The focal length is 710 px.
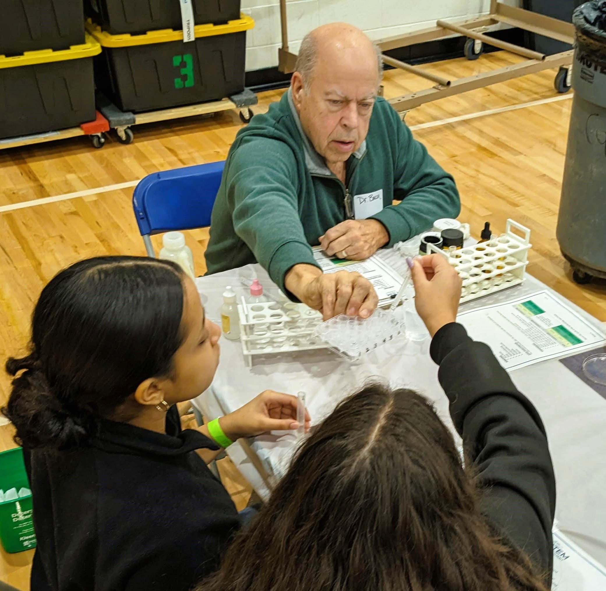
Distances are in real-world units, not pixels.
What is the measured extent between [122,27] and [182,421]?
8.59 feet

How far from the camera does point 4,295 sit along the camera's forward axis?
2918mm

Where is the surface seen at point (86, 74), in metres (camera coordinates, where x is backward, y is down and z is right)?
(-3.96, -1.23, -1.21)

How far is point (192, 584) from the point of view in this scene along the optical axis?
1.03m

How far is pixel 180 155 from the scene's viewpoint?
403 centimetres

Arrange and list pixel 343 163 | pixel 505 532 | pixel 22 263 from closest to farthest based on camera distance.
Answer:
pixel 505 532 → pixel 343 163 → pixel 22 263

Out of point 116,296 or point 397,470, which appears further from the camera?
point 116,296

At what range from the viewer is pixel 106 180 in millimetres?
3809

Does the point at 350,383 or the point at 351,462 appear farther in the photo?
the point at 350,383

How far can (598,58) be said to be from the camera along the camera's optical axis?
2443 mm

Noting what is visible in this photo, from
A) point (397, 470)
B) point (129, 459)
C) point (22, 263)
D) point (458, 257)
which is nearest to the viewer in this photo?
point (397, 470)

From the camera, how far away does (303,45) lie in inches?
71.7

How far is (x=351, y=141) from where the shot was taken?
180cm

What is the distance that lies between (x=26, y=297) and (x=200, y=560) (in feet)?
7.05

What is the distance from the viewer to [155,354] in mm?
1028

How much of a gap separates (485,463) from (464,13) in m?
4.93

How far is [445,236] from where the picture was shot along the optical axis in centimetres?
165

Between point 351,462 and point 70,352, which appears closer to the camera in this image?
point 351,462

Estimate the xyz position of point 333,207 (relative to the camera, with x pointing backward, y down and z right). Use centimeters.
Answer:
(-192, -24, 8)

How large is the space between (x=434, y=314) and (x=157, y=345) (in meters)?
0.48

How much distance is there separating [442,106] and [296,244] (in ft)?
11.2

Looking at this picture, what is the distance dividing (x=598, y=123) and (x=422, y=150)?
92 cm

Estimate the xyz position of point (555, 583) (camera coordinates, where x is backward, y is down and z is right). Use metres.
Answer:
(-0.97, 0.39, 0.34)
